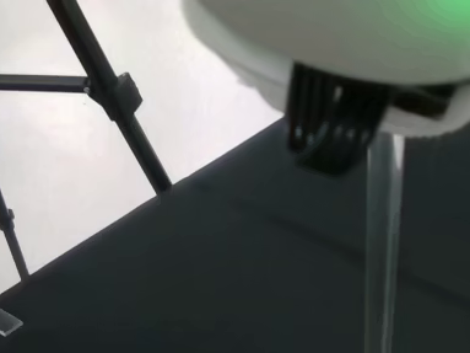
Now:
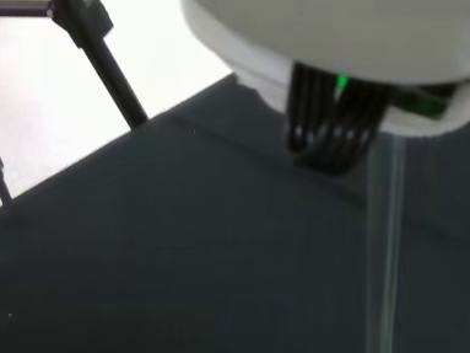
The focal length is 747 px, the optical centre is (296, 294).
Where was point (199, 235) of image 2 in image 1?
[227, 292]
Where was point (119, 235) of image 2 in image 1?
[155, 292]
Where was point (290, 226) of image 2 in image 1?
[308, 284]
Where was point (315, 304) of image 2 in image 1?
out of view
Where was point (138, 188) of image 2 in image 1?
[168, 248]
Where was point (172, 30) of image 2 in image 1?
[165, 78]
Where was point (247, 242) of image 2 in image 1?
[270, 299]
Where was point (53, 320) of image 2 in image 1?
out of view
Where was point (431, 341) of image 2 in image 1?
out of view
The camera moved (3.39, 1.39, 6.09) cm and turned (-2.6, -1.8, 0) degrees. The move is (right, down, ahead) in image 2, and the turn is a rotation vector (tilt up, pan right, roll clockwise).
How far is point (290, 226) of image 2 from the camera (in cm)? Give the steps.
In image 1: (308, 284)
Lens distortion: small
With the camera's turn undone = (308, 284) rotated by (2.6, 1.8, 0) degrees = (332, 250)
Shift in x = 332 − 290 = 42 px
Pixels from centre = 332 − 296 = 36 px
Depth = (focal length × move right − pixels from centre × move ahead) / shift = (747 × 3.39 − 36 × 6.09) / 42 = (2532.33 − 219.24) / 42 = 2313.09 / 42 = 55.1 cm
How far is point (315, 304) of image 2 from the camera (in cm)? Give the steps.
In image 1: out of view, so can't triangulate
Depth ≈ 50.4 cm
